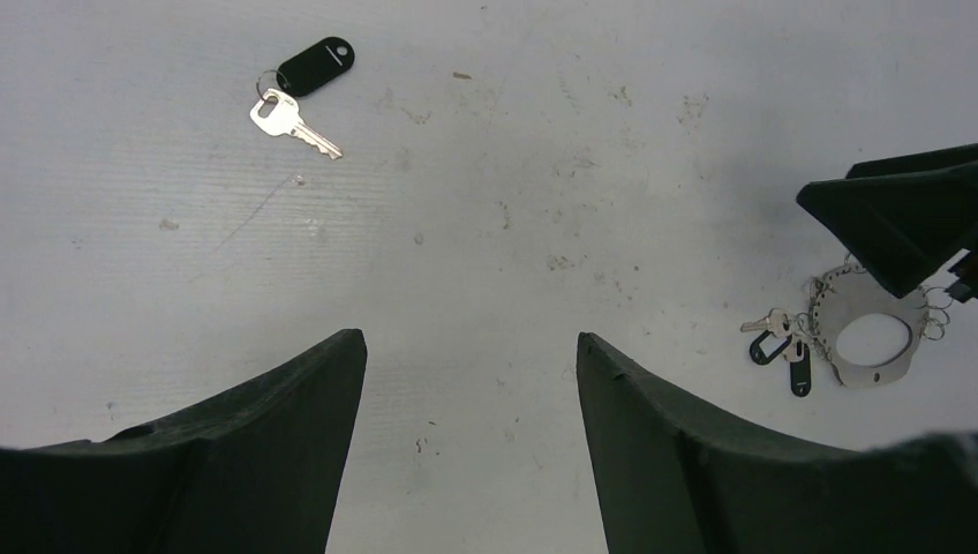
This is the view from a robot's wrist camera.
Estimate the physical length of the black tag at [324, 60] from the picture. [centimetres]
5 centimetres
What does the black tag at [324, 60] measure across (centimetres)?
2 centimetres
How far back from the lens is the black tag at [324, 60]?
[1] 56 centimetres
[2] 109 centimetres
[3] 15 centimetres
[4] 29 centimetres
4
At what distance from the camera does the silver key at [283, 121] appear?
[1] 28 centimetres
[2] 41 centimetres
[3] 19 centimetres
1
